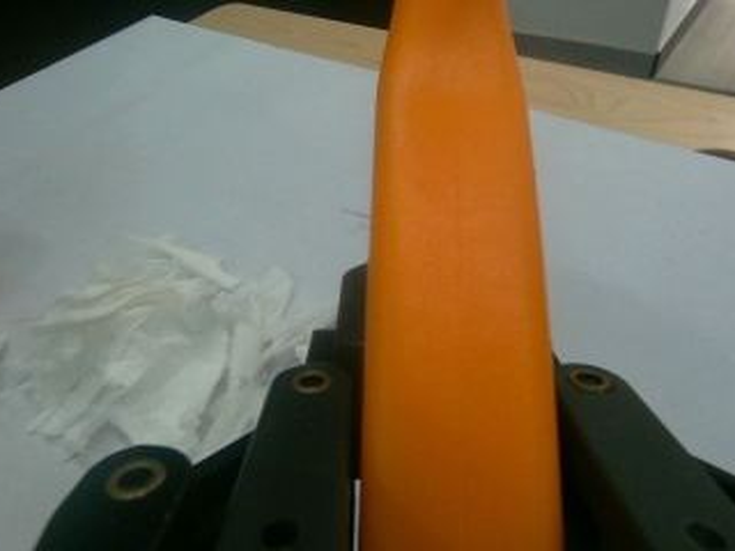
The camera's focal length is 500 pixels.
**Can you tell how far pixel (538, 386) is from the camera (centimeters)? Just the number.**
6.7

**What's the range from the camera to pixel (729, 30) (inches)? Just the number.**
61.3

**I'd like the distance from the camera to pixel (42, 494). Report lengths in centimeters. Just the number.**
18.9

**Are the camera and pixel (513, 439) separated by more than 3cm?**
Yes.

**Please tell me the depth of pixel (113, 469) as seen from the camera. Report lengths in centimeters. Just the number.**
6.3

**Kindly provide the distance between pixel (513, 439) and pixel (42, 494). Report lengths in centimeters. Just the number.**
19.8

